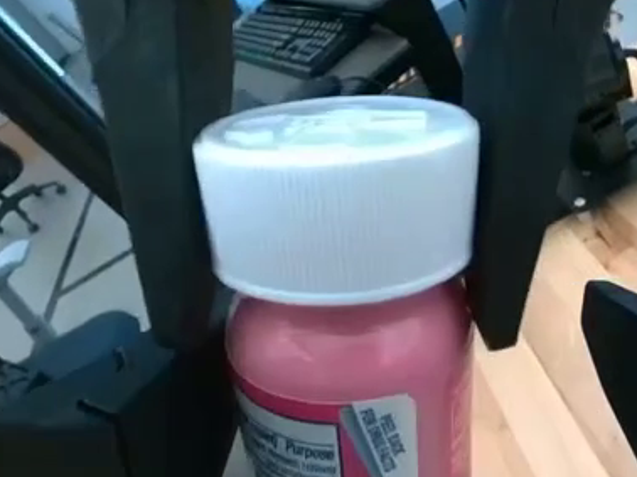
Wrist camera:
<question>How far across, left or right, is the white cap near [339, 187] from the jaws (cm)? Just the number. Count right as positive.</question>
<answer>-1.5</answer>
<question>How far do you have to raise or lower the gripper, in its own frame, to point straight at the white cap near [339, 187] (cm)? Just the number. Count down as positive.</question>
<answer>-3.6</answer>
